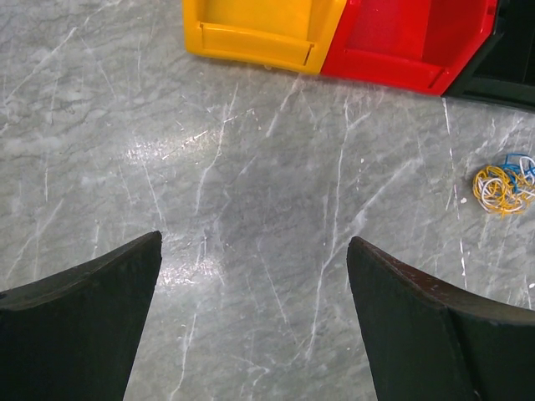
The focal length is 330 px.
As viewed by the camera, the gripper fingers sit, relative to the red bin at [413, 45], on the left.
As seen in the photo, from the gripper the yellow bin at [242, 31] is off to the left.
